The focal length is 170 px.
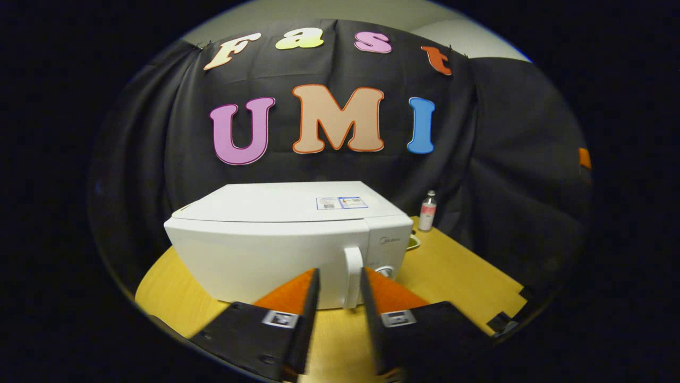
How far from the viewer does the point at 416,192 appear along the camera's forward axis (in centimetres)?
70.0

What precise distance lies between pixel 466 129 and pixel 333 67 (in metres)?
0.671

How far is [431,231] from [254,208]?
2.108 ft

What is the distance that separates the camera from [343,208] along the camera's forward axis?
258 mm

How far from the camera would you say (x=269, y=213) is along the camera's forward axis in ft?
0.766

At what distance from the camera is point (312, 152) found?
57.6 centimetres

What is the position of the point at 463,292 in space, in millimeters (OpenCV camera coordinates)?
(319, 282, 272)

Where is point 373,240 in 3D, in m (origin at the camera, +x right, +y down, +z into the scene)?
(0.046, 0.067, 0.213)

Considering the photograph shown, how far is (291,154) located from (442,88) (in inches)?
30.27

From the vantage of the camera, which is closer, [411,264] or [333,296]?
[333,296]

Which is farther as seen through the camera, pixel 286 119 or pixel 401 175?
pixel 401 175

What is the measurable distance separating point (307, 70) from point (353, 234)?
671 millimetres

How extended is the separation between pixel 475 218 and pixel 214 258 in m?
1.122

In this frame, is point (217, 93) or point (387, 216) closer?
point (387, 216)

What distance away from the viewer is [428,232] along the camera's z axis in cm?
60.1

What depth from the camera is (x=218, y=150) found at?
1.766 feet

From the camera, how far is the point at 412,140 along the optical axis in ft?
1.993

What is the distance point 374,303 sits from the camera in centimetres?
8.5

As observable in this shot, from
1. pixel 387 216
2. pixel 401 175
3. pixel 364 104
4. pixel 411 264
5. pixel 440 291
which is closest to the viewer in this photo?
pixel 387 216

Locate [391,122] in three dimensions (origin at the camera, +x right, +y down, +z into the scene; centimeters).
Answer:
(20.1, -31.4, 57.1)

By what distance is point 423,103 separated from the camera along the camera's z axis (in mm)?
551

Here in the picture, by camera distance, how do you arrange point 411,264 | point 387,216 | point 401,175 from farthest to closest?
point 401,175
point 411,264
point 387,216

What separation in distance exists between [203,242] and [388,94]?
2.425 feet
